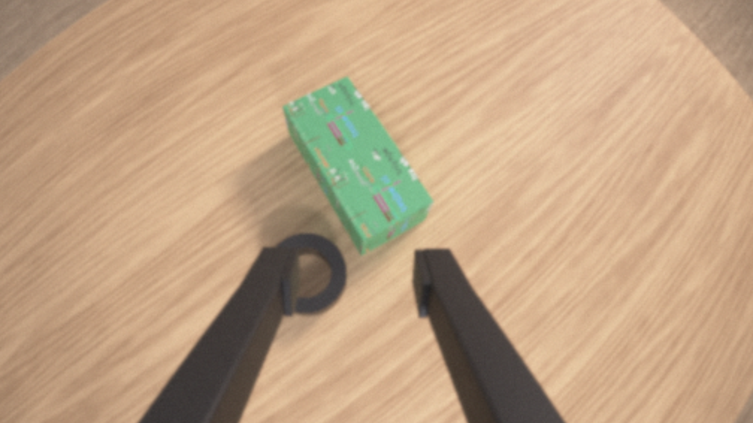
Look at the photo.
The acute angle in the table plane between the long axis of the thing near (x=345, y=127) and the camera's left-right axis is 59 deg.
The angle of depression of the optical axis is 70 deg.
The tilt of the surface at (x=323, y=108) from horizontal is 0 deg.
